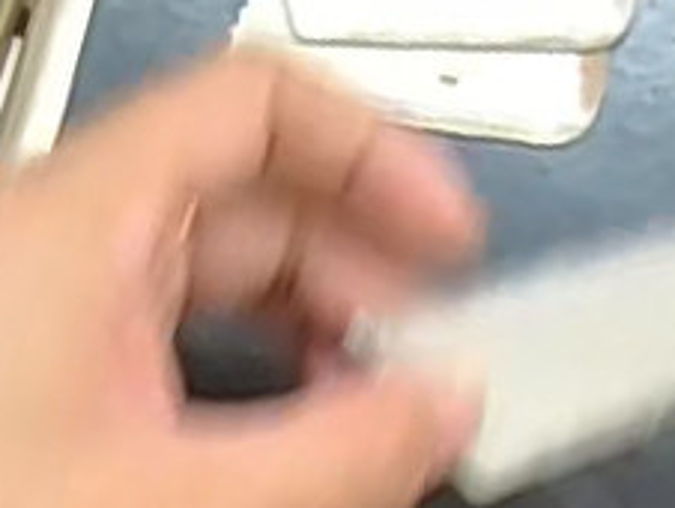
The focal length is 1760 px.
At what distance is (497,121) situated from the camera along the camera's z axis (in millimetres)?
335

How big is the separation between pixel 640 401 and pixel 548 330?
0.76 inches

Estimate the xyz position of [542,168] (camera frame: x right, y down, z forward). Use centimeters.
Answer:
(3.9, -1.6, 33.3)

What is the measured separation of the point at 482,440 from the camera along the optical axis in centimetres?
26.9

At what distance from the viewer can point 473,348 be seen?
263 mm

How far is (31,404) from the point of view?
226 mm

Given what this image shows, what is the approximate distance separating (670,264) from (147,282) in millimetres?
78

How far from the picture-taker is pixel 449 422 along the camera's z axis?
26.0 centimetres

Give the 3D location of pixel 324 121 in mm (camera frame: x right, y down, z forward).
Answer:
(-2, -19, 252)

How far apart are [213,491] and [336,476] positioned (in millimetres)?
17

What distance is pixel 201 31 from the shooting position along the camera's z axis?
34.0 cm

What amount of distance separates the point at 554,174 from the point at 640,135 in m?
0.02

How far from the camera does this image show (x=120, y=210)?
0.23 meters

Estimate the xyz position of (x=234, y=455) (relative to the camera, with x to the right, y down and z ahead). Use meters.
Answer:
(-0.013, 0.026, 0.234)

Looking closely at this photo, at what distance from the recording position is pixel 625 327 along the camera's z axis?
10.35 inches

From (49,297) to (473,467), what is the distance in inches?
3.00

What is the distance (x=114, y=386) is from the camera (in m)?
0.23

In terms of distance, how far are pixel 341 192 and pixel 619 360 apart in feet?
0.16
